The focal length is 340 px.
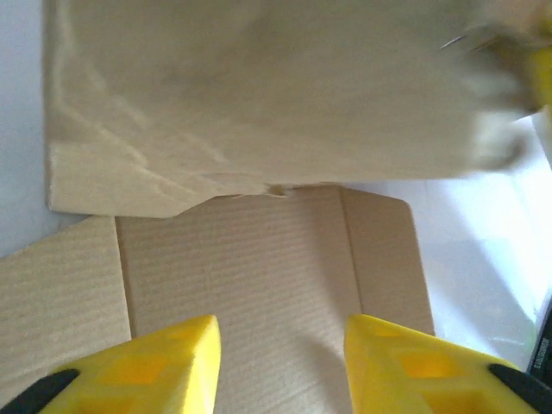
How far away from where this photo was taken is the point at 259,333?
17.9 cm

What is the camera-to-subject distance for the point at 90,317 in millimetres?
137

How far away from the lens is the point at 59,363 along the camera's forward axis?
12.9 centimetres

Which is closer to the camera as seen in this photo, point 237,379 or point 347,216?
point 237,379

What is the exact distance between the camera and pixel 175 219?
0.16 meters

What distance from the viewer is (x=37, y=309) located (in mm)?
127

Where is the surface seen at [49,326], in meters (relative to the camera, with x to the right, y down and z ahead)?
(-0.087, 0.046, 0.129)

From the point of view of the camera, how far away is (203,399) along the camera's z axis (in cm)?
7.9

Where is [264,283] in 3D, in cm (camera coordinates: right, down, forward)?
(-0.7, 4.2, 18.6)

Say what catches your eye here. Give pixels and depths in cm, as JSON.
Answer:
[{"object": "box", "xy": [260, 276], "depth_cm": 18.5}]

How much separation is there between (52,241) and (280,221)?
0.11 meters

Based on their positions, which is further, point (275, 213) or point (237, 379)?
point (275, 213)

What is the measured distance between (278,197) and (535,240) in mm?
388

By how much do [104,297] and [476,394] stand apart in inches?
5.32

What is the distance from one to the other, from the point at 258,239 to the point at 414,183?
0.16 metres

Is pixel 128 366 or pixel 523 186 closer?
pixel 128 366

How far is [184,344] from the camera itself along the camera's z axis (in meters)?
0.07

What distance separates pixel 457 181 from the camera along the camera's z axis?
326 millimetres
